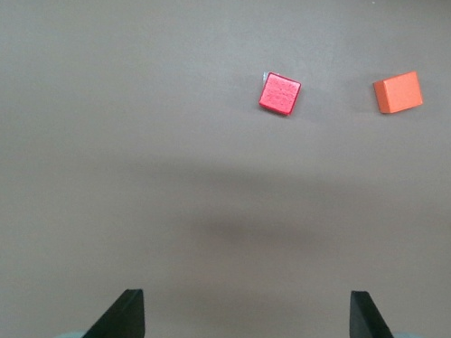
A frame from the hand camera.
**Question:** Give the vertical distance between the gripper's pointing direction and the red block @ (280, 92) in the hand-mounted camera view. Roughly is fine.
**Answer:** up 5in

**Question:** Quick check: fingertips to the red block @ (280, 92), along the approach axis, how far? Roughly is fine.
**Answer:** about 14in

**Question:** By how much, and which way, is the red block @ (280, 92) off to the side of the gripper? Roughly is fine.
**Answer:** right 1in

